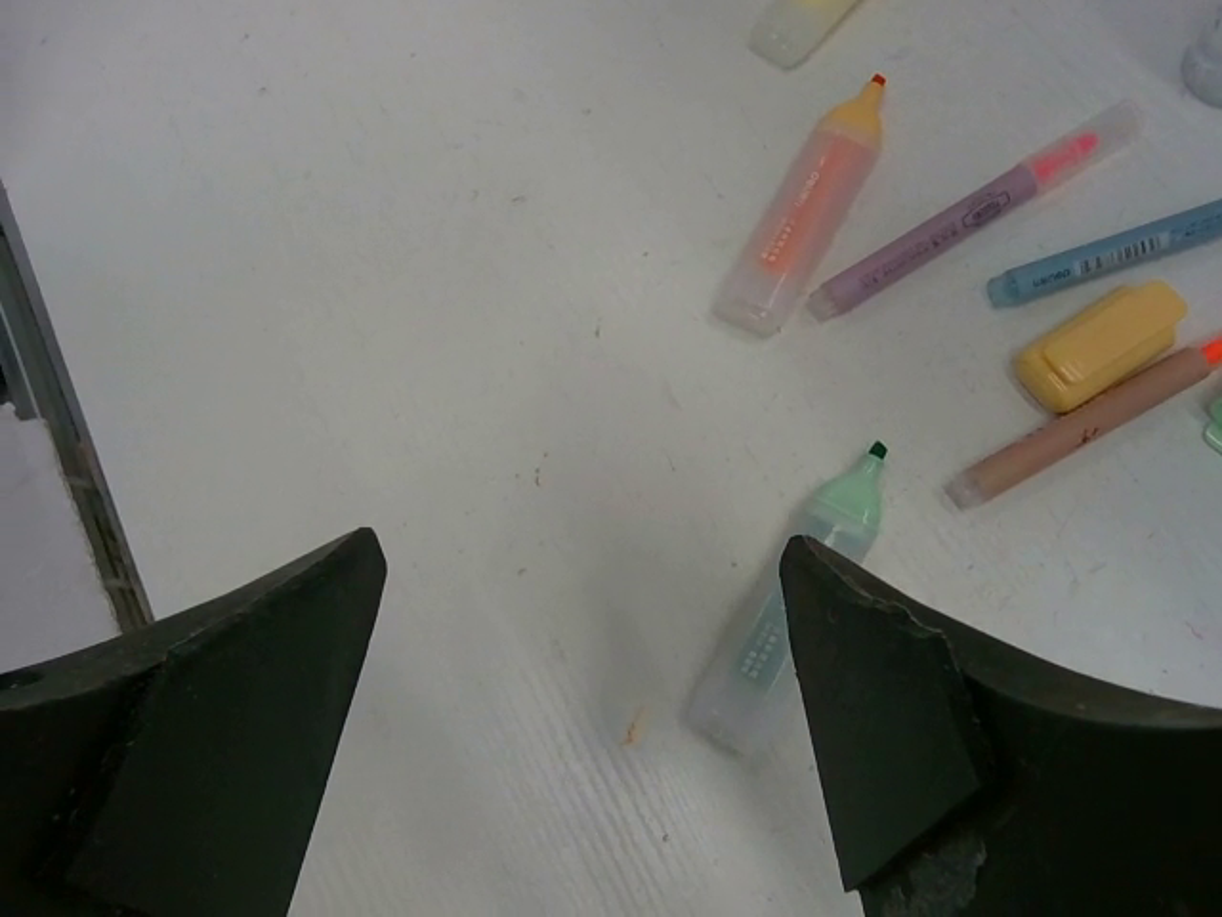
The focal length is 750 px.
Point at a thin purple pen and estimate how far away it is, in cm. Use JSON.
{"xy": [1117, 125], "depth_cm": 24.5}
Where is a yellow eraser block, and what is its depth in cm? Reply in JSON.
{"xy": [1127, 329], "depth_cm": 21.8}
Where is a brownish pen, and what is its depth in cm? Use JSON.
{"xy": [1190, 363], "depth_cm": 21.9}
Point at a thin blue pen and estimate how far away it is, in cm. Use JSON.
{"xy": [1138, 249], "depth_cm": 23.0}
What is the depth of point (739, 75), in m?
0.284
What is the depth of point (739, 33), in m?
0.289
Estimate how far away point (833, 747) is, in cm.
11.8
